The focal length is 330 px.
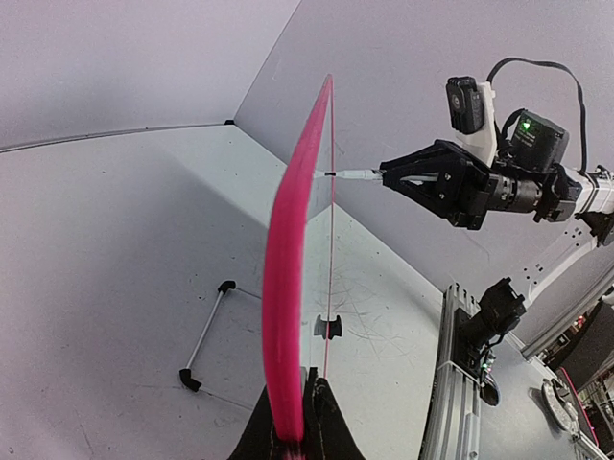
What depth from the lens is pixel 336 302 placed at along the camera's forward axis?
0.506m

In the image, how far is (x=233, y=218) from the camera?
53.0cm

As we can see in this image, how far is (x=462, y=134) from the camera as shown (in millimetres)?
289

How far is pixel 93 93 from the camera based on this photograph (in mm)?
469

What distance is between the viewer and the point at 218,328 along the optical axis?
352 mm

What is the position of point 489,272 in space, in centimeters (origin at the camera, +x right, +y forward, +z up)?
(47.3, 71.0, -12.0)

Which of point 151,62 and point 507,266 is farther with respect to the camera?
point 507,266

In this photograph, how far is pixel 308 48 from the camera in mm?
758

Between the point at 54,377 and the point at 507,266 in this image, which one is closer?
the point at 54,377

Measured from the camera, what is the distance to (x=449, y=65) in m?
0.628

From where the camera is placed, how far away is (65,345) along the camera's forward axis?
23.5cm

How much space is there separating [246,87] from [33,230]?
683mm

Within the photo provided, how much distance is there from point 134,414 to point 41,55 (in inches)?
19.49

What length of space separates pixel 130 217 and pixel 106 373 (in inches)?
8.94

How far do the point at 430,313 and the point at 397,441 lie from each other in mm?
339

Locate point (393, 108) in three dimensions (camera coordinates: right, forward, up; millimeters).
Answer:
(224, 715, 272)

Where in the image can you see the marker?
[355,174]

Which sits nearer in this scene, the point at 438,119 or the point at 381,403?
the point at 381,403
